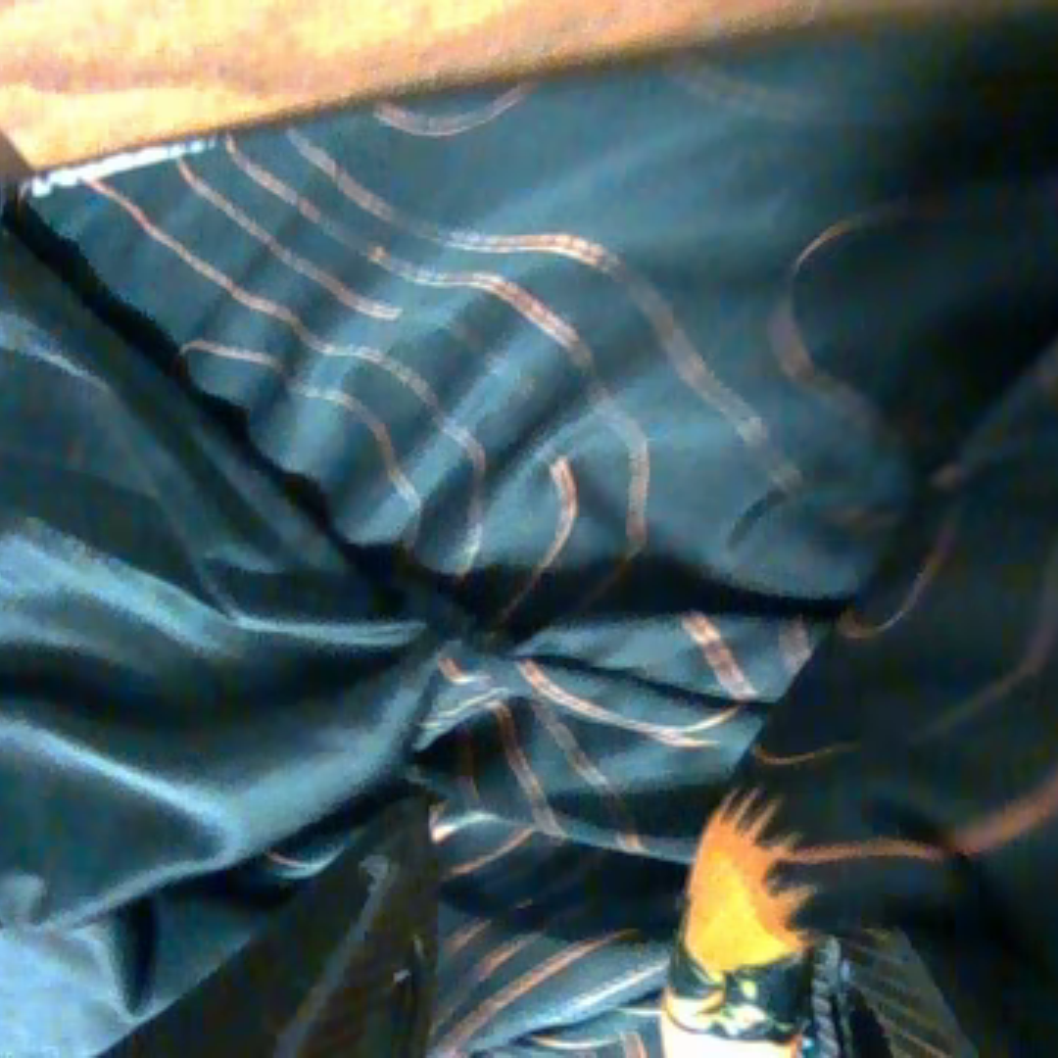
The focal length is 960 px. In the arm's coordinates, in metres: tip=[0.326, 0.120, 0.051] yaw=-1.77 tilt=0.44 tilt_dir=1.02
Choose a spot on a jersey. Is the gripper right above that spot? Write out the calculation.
Jersey: at (274, 530)
Where the gripper would land: (772, 657)
Error right in the picture ≈ -0.091 m
Error up in the picture ≈ 0.011 m
Picture right, in the arm's axes = (cos(yaw), sin(yaw)) = (cos(-1.77), sin(-1.77)) = (-0.198, -0.980)
Picture up, in the arm's axes = (-sin(yaw), cos(yaw)) = (0.980, -0.198)
Move = error right × picture right + error up × picture up = -0.091 × (-0.198, -0.980) + 0.011 × (0.980, -0.198) = (0.029, 0.087) m
Target = tip + move = (0.326, 0.120) + (0.029, 0.087) = (0.355, 0.207) m
Length of the move = √(0.029² + 0.087²) = 0.092 m
Lined up (within 0.02 m)? 0.092 ≥ 0.02, so no
